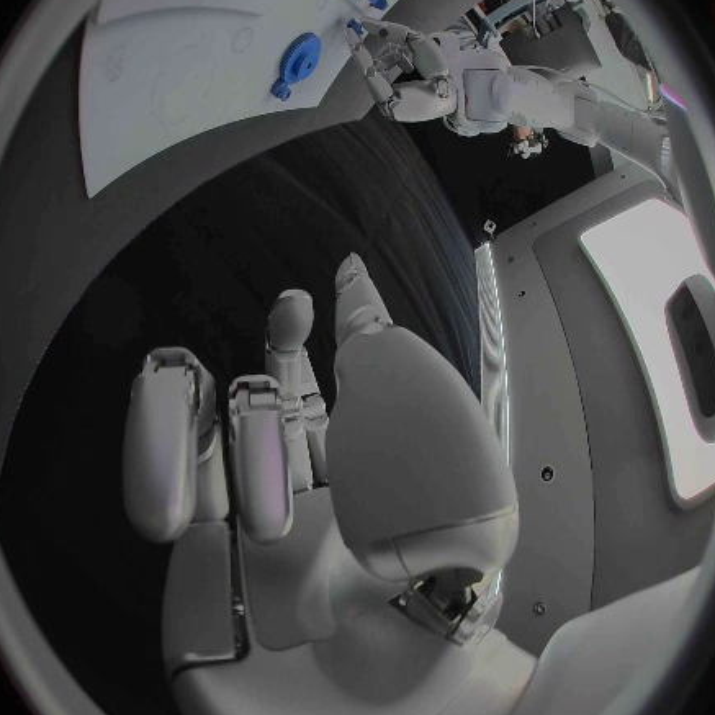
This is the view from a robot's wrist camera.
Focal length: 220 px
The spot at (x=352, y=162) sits 0.98 metres from the camera.
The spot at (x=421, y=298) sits 1.27 metres from the camera.
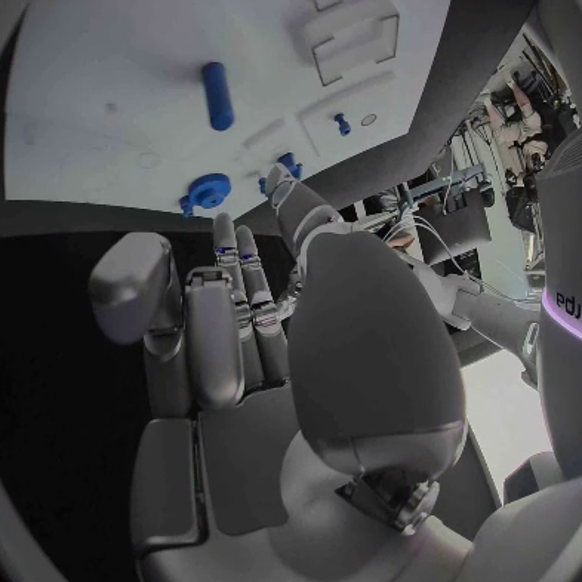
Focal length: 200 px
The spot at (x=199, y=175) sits 0.21 metres from the camera.
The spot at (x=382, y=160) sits 0.37 metres from the camera.
